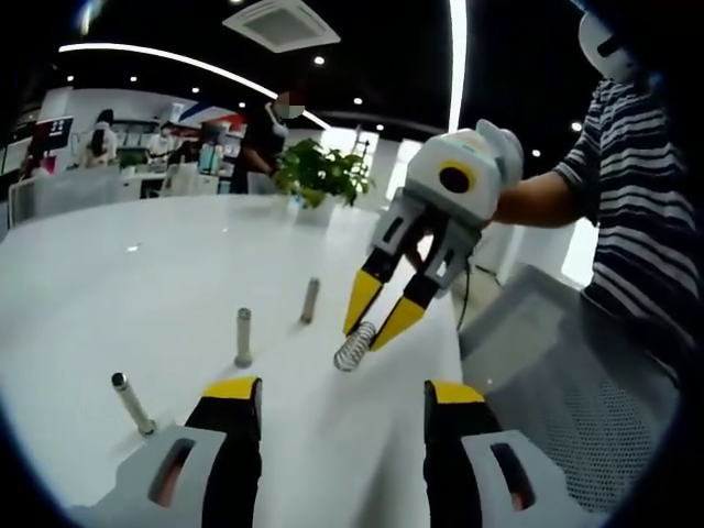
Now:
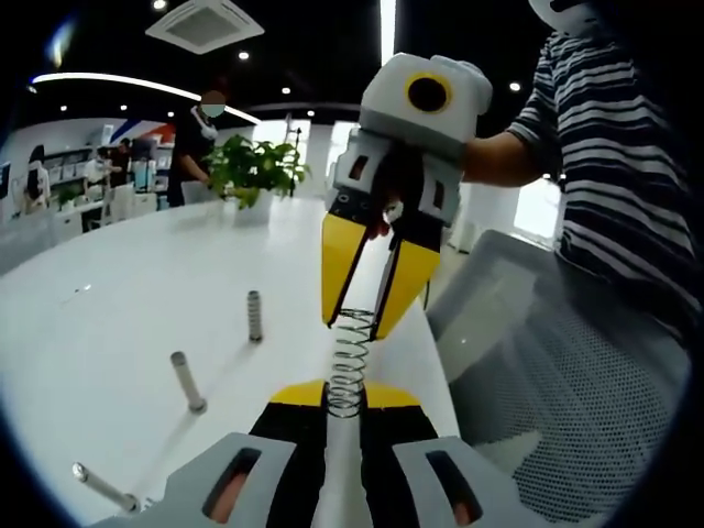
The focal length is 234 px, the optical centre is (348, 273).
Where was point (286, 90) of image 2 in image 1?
[358, 101]
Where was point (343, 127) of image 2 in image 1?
[410, 146]
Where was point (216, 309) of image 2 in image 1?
[273, 289]
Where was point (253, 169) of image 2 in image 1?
[321, 174]
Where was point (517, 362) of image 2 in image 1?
[530, 388]
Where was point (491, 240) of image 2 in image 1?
[528, 274]
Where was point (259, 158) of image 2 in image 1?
[328, 164]
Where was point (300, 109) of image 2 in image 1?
[370, 121]
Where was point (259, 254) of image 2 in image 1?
[317, 252]
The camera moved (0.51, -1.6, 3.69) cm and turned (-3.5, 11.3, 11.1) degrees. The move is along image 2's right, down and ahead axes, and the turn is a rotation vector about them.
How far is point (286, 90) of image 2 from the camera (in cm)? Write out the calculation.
Same point in image 1: (358, 101)
Lens distortion: too large to triangulate
Depth ≈ 323.6 cm
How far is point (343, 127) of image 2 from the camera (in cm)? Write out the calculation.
Same point in image 1: (410, 146)
Lens distortion: too large to triangulate
Depth ≈ 413.2 cm
